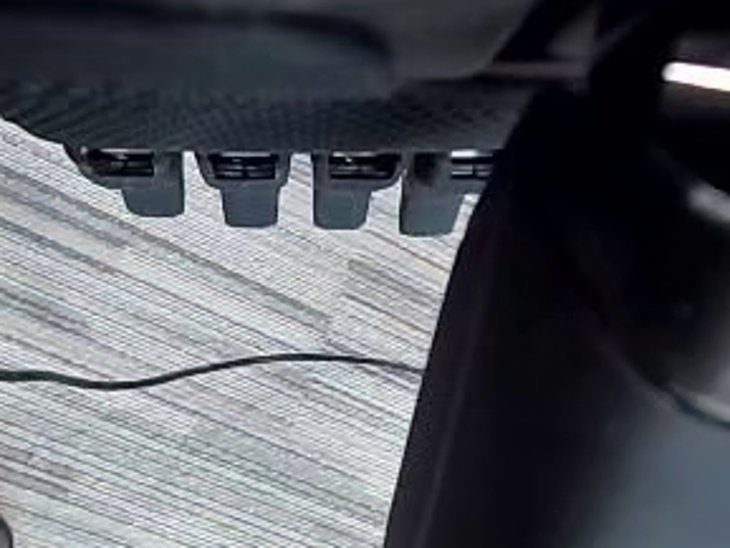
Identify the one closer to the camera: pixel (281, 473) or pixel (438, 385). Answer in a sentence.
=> That would be pixel (438, 385).
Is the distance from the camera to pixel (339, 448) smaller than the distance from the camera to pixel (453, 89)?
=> No
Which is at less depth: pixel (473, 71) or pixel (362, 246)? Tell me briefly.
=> Should be pixel (473, 71).
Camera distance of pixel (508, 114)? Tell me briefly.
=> 66 mm from the camera.
